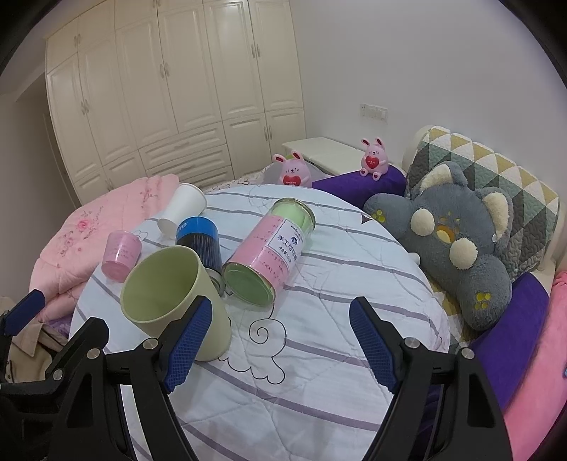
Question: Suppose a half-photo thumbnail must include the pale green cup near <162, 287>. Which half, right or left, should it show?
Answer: left

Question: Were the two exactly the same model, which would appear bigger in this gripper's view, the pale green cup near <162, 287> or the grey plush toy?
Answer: the pale green cup

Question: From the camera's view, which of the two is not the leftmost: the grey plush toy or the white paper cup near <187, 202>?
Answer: the grey plush toy

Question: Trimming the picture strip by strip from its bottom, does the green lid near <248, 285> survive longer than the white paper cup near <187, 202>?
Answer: no

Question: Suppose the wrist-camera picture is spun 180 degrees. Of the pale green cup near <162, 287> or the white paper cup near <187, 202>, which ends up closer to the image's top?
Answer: the pale green cup

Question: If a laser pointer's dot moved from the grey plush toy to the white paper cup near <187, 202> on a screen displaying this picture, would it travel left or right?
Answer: left

